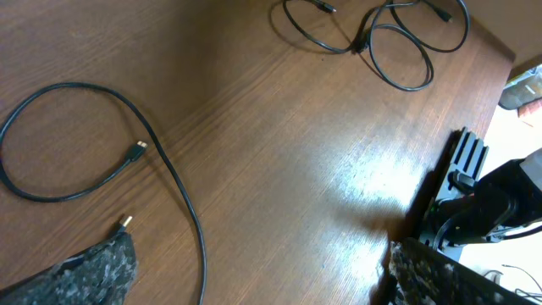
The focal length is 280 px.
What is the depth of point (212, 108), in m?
0.390
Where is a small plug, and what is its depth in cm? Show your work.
Location: (138, 148)
Endpoints: (131, 161), (141, 141)
Span in pixels = sqrt((141 - 131)^2 + (161 - 141)^2) = 22 px
Physical span ≈ 2.7 cm
Depth = focal length * physical span / span in pixels = 280 * 2.7 / 22 = 34.4 cm
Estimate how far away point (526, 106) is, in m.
1.901
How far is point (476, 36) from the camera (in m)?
0.653
